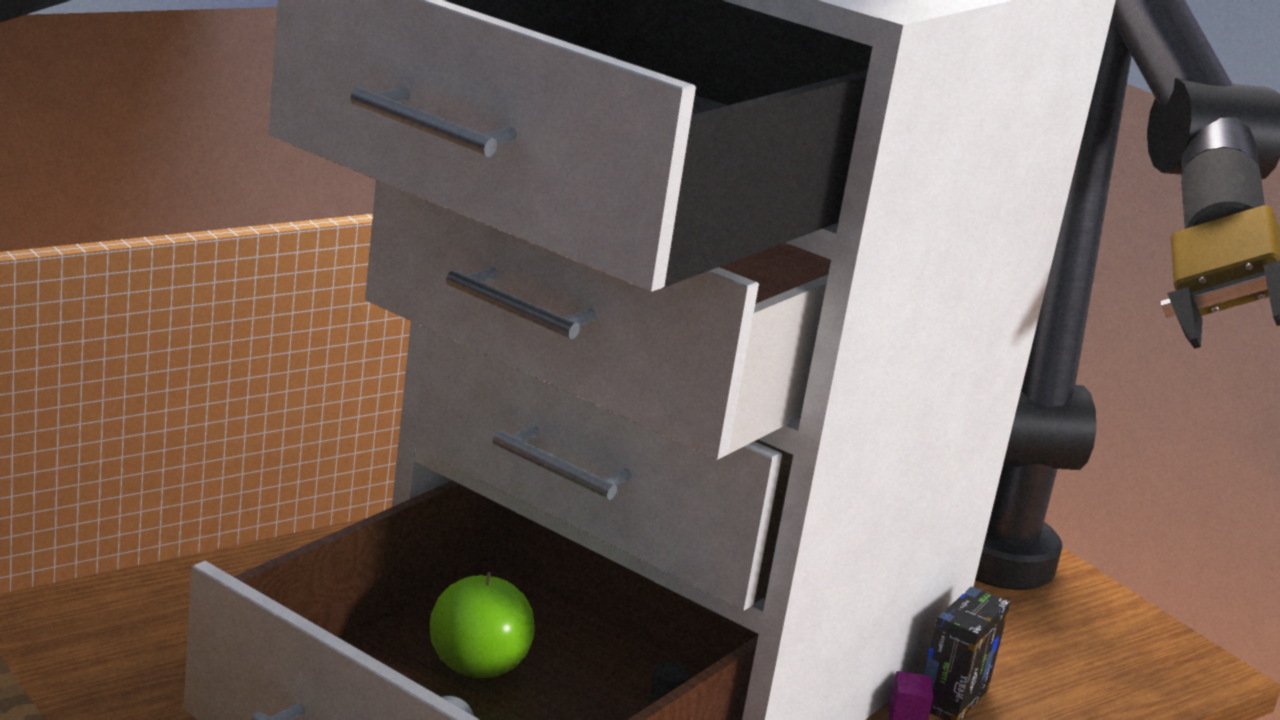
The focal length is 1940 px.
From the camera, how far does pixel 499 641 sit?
1406 millimetres

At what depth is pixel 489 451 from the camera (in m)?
1.42

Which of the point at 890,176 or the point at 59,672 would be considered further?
the point at 59,672

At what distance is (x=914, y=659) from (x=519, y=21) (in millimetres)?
590

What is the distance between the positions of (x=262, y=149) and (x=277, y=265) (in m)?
3.19

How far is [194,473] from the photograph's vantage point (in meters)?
1.90

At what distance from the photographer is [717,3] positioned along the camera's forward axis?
1.39m

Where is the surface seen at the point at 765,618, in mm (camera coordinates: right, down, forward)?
(85, 176, 1321)

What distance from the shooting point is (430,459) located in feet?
4.85

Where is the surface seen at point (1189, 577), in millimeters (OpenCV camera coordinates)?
(997, 395, 3527)

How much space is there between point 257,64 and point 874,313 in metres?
4.64

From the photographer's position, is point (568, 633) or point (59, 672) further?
point (568, 633)

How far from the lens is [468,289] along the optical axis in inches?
49.15

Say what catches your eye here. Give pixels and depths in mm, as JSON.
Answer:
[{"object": "block", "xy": [910, 697], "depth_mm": 1482}]

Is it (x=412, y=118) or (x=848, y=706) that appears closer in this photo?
(x=412, y=118)

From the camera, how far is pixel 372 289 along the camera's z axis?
4.435 feet

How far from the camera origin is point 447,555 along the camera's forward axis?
1.54 meters

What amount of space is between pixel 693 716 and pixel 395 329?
0.77 metres
